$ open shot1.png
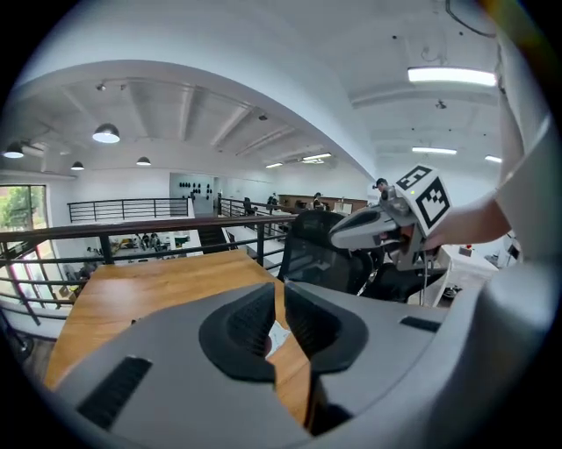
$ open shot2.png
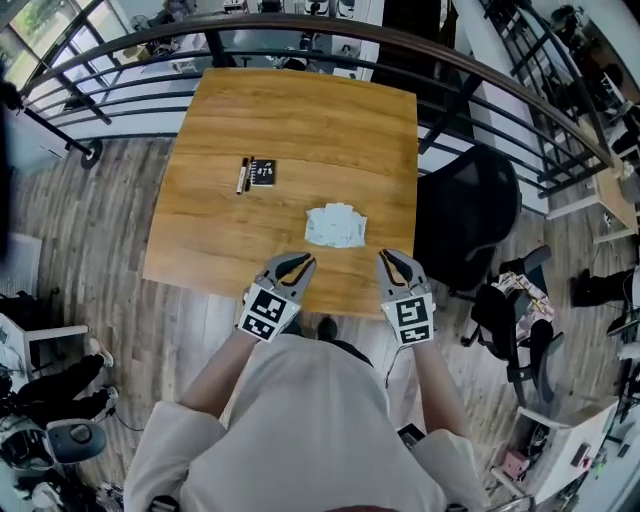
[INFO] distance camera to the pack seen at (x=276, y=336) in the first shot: 35 centimetres
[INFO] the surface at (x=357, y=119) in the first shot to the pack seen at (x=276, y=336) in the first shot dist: 400 centimetres
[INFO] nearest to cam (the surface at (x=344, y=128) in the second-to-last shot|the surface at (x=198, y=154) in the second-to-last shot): the surface at (x=344, y=128) in the second-to-last shot
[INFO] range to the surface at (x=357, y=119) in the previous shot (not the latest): 247 centimetres
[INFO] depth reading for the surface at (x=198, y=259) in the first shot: 76 centimetres
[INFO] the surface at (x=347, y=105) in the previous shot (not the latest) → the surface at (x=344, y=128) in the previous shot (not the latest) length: 71 centimetres
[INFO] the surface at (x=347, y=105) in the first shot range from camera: 208 centimetres
